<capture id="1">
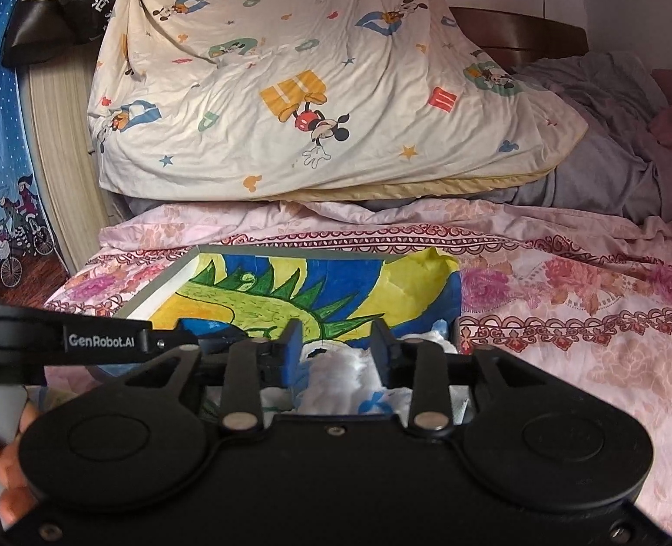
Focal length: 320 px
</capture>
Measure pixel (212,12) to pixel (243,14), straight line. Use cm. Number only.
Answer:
9.9
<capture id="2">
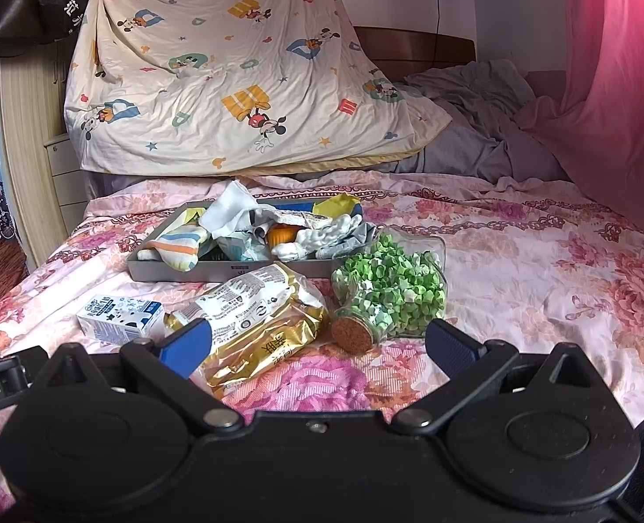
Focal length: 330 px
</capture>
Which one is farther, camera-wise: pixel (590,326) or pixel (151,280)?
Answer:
pixel (151,280)
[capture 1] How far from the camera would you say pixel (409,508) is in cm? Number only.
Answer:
3.8
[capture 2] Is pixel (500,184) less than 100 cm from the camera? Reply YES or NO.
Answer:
YES
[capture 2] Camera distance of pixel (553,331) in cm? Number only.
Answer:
30.2
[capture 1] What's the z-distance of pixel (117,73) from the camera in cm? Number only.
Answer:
52.7
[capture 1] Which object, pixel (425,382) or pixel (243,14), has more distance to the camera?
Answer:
pixel (243,14)
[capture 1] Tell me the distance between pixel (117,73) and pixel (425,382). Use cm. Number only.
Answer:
86.5
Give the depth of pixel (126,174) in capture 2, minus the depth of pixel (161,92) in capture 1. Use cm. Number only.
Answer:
14.4
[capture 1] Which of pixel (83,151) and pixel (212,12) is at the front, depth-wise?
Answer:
pixel (212,12)
